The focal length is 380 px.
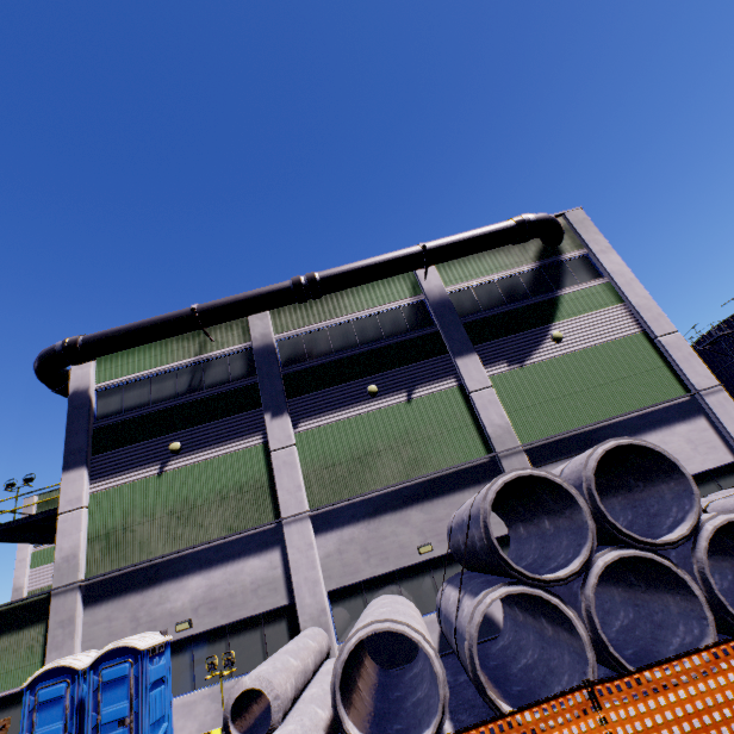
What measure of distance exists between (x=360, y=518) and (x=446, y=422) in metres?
4.77

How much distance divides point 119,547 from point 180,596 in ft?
9.72

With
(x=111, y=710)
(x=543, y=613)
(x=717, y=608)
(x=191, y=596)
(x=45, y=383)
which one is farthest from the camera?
(x=45, y=383)

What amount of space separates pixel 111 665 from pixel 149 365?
35.4 feet

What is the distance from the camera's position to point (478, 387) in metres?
15.0

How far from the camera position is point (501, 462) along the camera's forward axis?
13.7 meters

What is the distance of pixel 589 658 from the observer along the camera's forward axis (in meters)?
6.15

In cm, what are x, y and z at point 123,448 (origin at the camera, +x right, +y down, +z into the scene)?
(-971, 325, 1512)

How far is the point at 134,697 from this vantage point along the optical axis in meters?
9.90

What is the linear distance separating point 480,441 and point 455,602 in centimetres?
682

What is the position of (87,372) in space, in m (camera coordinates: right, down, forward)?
(-12.22, 0.23, 16.59)

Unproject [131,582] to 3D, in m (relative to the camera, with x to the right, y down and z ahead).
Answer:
(-8.03, 7.33, 12.96)

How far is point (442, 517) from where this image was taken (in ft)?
43.3

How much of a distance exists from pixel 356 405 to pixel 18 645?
13608mm

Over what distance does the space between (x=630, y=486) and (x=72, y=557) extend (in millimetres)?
17426

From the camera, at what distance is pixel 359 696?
8.06 metres

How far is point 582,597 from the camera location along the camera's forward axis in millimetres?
6612

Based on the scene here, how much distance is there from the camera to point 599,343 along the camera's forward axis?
15.7 metres

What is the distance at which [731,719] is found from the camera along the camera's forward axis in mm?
3661

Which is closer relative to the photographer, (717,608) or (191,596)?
(717,608)

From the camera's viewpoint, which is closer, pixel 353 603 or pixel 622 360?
pixel 353 603

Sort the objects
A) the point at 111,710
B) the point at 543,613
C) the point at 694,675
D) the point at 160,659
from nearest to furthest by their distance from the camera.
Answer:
the point at 694,675
the point at 543,613
the point at 111,710
the point at 160,659
